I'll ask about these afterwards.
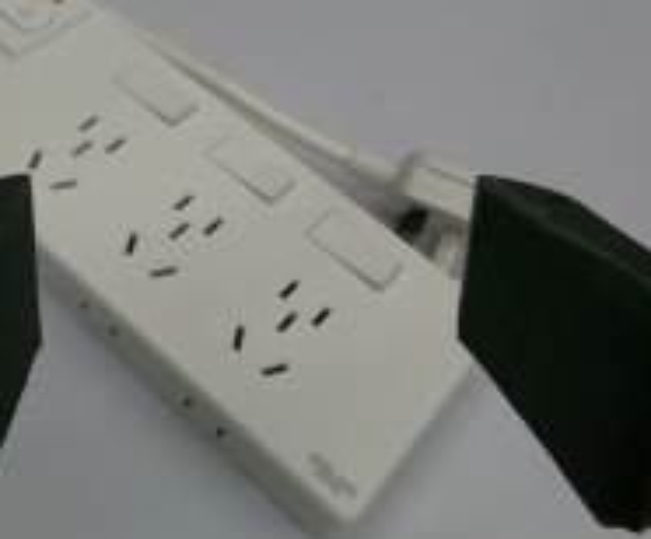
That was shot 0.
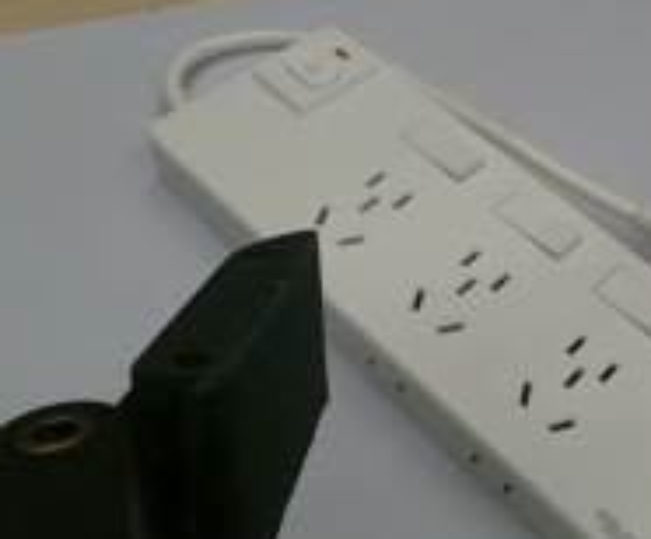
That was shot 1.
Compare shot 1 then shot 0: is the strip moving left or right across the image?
left
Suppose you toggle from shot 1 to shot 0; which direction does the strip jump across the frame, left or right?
left
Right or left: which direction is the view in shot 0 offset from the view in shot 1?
right
